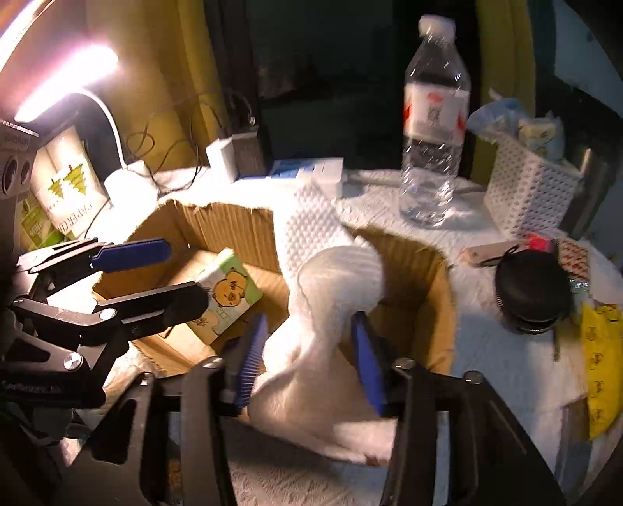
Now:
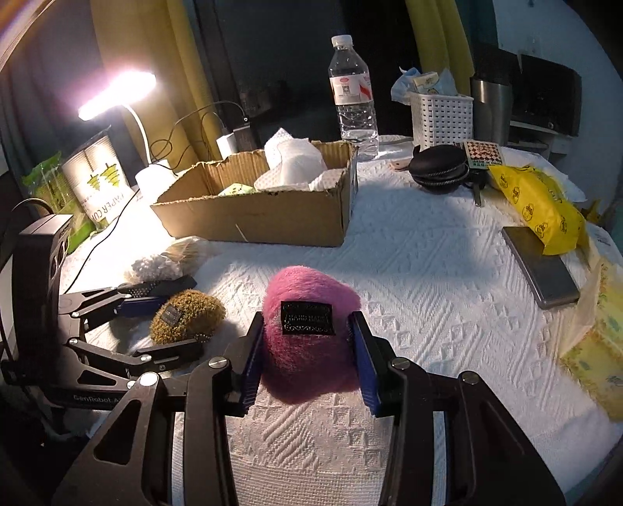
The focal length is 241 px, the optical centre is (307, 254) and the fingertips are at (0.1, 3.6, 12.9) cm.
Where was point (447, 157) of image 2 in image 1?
[549, 299]
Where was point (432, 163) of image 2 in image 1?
[530, 298]
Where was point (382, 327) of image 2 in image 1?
out of view
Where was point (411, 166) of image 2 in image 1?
[502, 285]
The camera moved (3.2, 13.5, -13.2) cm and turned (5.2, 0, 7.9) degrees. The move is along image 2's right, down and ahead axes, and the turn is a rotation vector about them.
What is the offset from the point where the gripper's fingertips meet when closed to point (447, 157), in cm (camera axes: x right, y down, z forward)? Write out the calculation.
Match in image 1: (549, 299)
Lens distortion: too large to triangulate
Depth by eye ≈ 24.7 cm
Right of the camera ≈ 17.5 cm
Down from the camera ≈ -12.1 cm
From the fingertips = (right, down, depth) − fingertips = (17.5, -12.1, 24.7) − (0.1, 3.6, 12.9) = (17.4, -15.7, 11.8) cm
Would closing now pinch that exact spot? no
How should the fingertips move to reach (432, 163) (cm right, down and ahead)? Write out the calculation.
Match in image 1: (530, 298)
Lens distortion: too large to triangulate
Depth by eye ≈ 25.5 cm
Right of the camera ≈ 15.6 cm
Down from the camera ≈ -11.4 cm
From the fingertips = (right, down, depth) − fingertips = (15.6, -11.4, 25.5) − (0.1, 3.6, 12.9) = (15.5, -15.0, 12.6) cm
Would closing now pinch that exact spot? no
